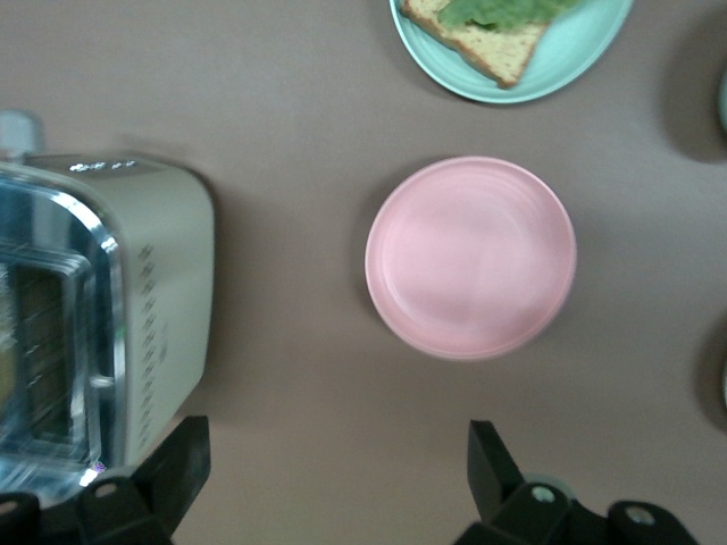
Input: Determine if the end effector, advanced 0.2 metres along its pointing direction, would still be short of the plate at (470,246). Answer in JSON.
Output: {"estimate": true}
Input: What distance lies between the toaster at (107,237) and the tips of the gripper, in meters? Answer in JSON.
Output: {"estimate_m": 0.201}
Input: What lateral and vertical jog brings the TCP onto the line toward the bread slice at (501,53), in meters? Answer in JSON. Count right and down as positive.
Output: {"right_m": 0.122, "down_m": -0.231}
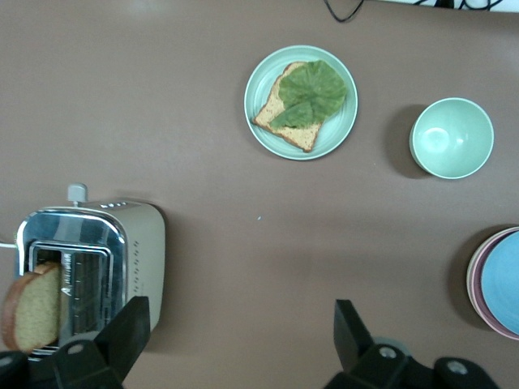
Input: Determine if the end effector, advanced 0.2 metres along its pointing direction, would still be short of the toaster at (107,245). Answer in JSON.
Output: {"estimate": true}
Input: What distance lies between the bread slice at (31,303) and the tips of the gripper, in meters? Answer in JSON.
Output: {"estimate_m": 0.365}
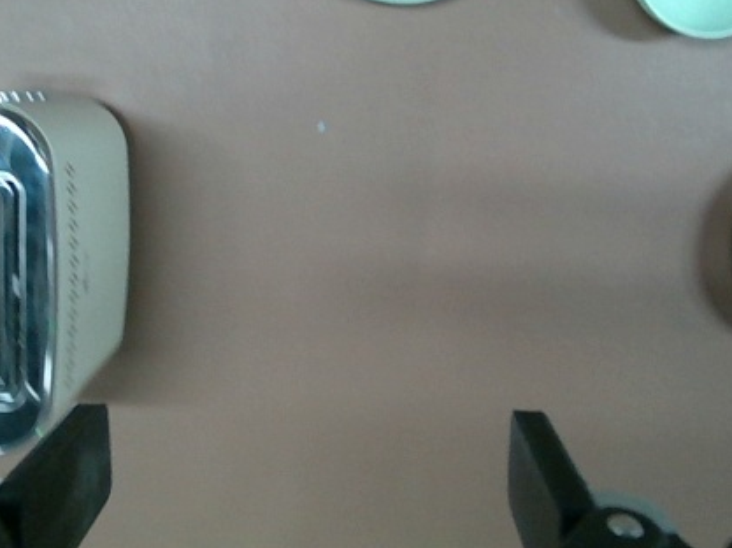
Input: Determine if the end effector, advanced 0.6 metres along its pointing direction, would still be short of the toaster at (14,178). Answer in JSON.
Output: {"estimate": false}
